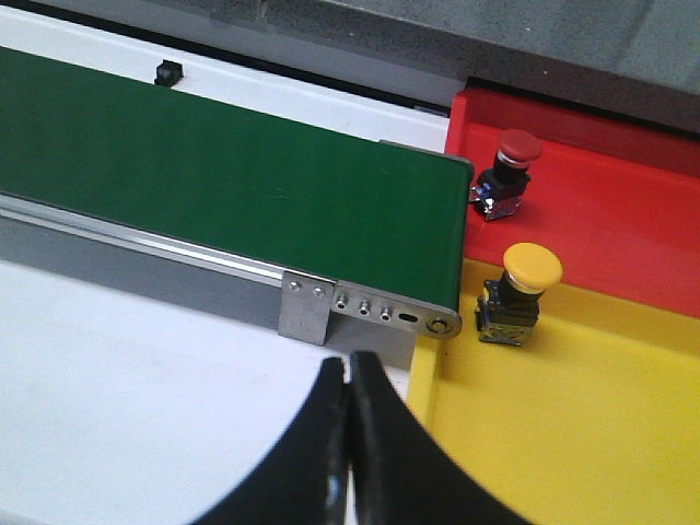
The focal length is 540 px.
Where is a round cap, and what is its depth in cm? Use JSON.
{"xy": [533, 267], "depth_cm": 34.7}
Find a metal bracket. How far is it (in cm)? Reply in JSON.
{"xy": [307, 294], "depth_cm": 34.0}
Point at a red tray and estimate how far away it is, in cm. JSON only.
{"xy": [610, 201], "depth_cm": 53.2}
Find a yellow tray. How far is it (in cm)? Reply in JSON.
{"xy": [574, 423], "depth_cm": 36.1}
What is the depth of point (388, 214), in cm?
37.5
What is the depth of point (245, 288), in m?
0.401
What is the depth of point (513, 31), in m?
0.543
